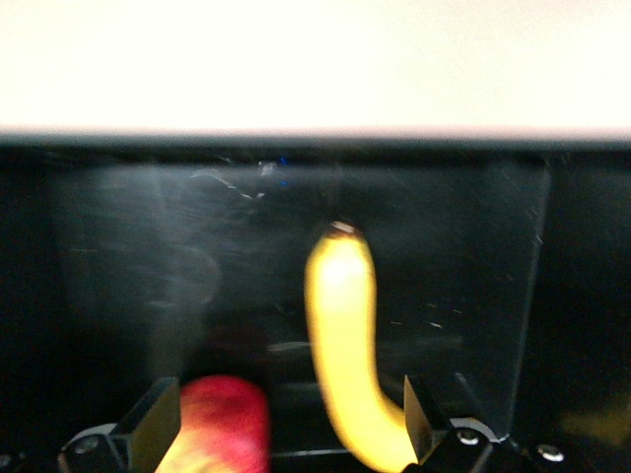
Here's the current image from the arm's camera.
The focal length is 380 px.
The depth at the box floor at column 473, row 256 is 25.5 centimeters.
The distance from the camera to the banana at column 342, row 335 is 22.8 centimeters.
The distance from the camera to the spot at column 114, row 194 exceeds that to the spot at column 535, row 455 by 13.4 centimeters.
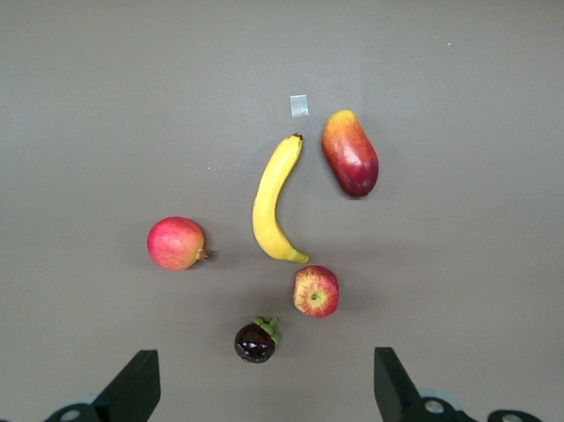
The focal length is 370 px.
The depth at the spot at column 189, row 367 is 59.5 centimeters.
The distance from the camera to the pomegranate at column 175, row 243 is 49.8 centimeters.
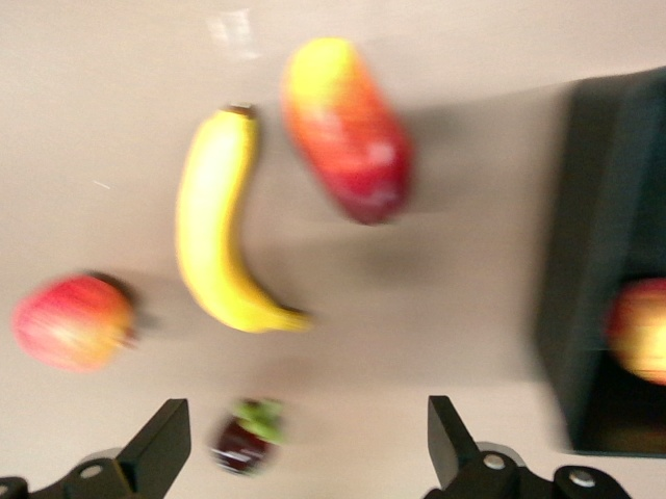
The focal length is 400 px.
The depth at the banana at column 216, row 231 is 29.7 centimeters.
The distance from the camera to the red-orange fruit at column 72, row 322 is 31.3 centimeters.
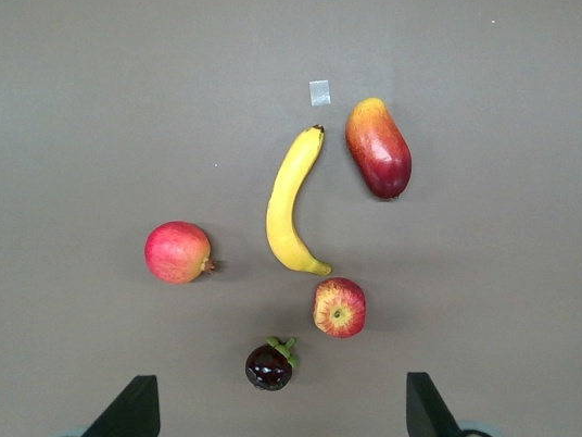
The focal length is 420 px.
The depth at the dark mangosteen at column 271, row 365 is 53.2 centimeters.
The distance from the camera to the red-orange round fruit at column 177, row 252 is 50.1 centimeters.
